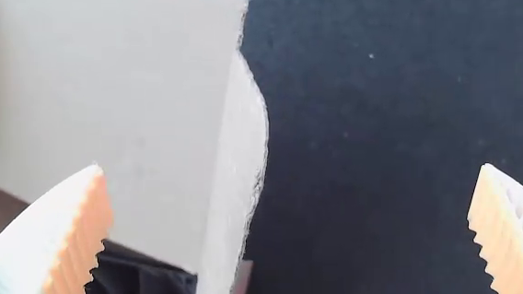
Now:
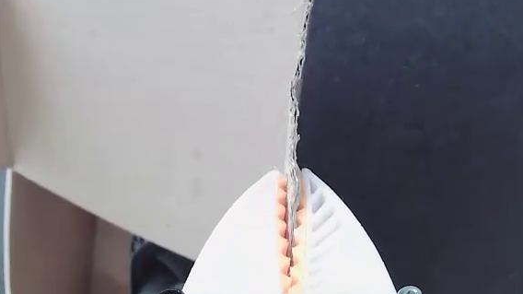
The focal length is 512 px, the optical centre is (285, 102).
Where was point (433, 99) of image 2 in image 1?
[363, 146]
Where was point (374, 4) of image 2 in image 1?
[316, 63]
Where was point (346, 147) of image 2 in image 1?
[284, 186]
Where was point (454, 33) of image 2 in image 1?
[385, 90]
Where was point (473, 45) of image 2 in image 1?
[402, 101]
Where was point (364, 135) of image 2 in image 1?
[300, 176]
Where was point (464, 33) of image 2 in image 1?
[394, 91]
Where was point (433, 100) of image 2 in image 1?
[363, 148]
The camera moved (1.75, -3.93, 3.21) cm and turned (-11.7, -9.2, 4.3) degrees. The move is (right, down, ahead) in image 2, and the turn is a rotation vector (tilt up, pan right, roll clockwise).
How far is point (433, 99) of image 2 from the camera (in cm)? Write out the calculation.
Match in image 1: (363, 146)
Lens distortion: too large to triangulate
Estimated depth ≈ 26.8 cm
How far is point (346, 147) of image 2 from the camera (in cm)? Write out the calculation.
Match in image 1: (284, 186)
Lens distortion: small
Without the rotation = (284, 186) rotated by (11.7, 9.2, -4.3) degrees = (369, 78)
Disparity in y = 78 − 147 = -69 px
Pixels from centre = 78 − 102 = -24 px
Depth = (focal length × move down − pixels from centre × move ahead) / disparity = (512 × (-3.93) − (-24) × 3.21) / (-69) = (-2012.16 − (-77.04)) / (-69) = -1935.12 / (-69) = 28.0 cm
